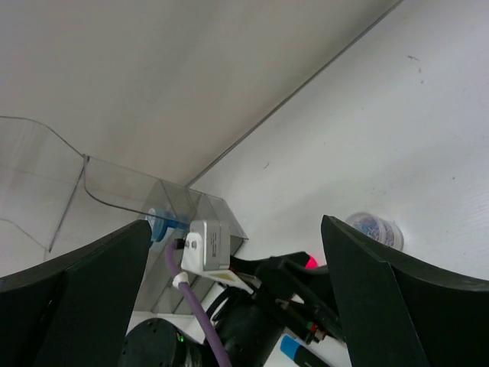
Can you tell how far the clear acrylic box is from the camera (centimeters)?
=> 86.5 centimetres.
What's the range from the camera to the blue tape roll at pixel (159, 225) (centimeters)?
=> 59.3 centimetres.
